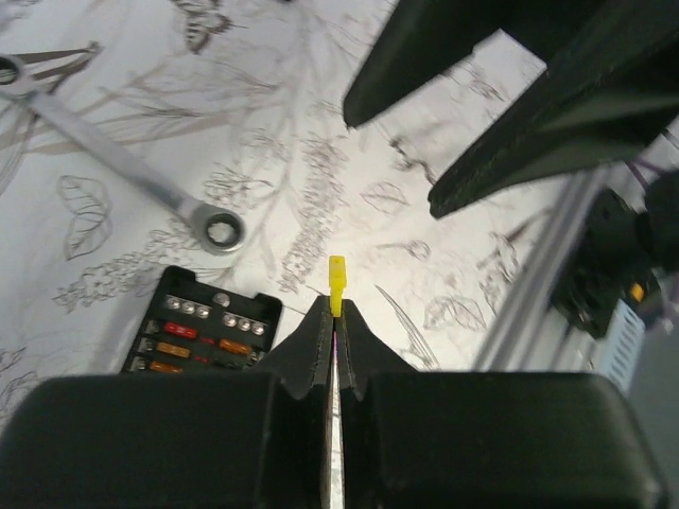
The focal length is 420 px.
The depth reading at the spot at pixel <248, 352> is 0.281 m.
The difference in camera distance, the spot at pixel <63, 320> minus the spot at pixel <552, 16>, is 0.128 m.
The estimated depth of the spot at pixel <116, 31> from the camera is 0.360 m.
